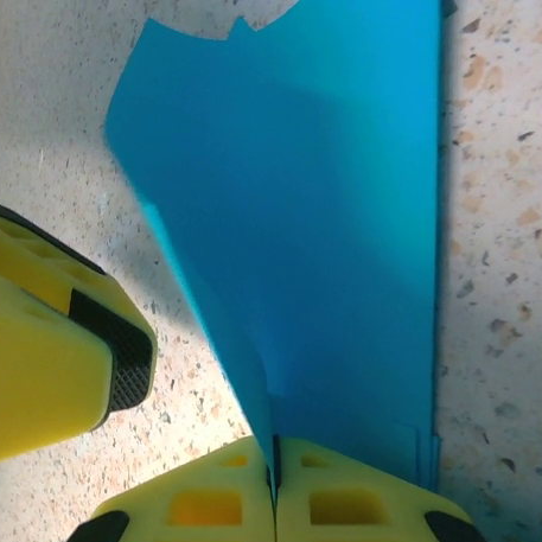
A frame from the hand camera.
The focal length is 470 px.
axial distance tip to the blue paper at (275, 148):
54 millimetres.
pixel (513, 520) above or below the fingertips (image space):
Below.
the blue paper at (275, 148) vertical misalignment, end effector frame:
Up by 52 millimetres.
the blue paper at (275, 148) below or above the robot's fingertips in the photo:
Above.
